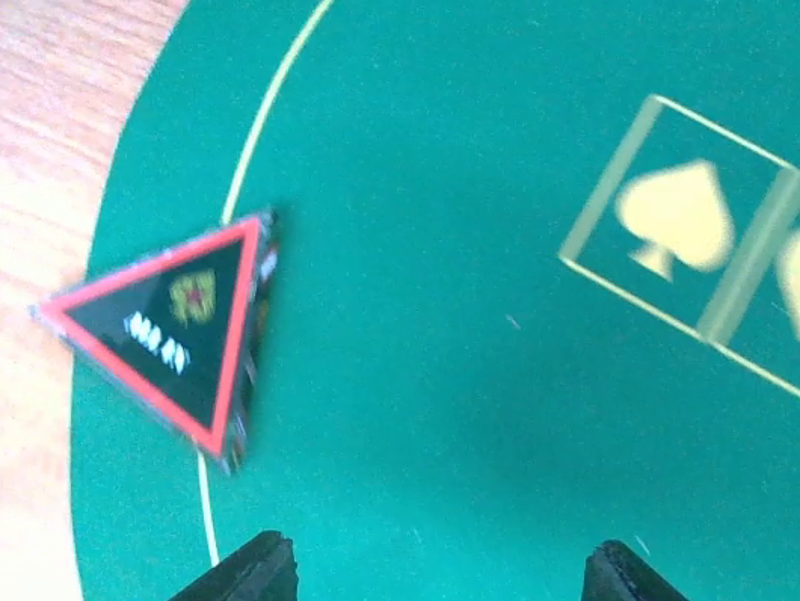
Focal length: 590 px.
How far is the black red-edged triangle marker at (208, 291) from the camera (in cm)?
14.9
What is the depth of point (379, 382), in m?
0.156
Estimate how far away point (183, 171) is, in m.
0.165
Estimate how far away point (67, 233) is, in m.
0.165
